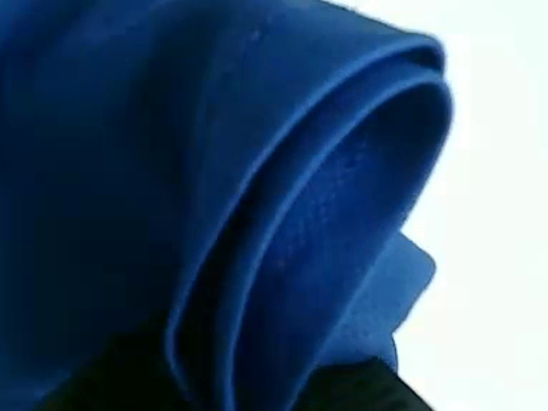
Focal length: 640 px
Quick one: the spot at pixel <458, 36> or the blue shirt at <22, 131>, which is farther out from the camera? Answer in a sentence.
Of the two, the blue shirt at <22, 131> and the spot at pixel <458, 36>, the farther is the spot at pixel <458, 36>.
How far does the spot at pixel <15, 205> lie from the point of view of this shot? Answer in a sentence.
The range from the camera to the spot at pixel <15, 205> is 0.147 meters.
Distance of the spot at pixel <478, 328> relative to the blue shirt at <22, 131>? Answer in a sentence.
The direct distance between the blue shirt at <22, 131> and the spot at pixel <478, 328> works out to 0.172 meters.
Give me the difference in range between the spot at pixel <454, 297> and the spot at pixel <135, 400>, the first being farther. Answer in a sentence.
Behind the spot at pixel <135, 400>, at a greater camera distance, sits the spot at pixel <454, 297>, by 0.135 meters.
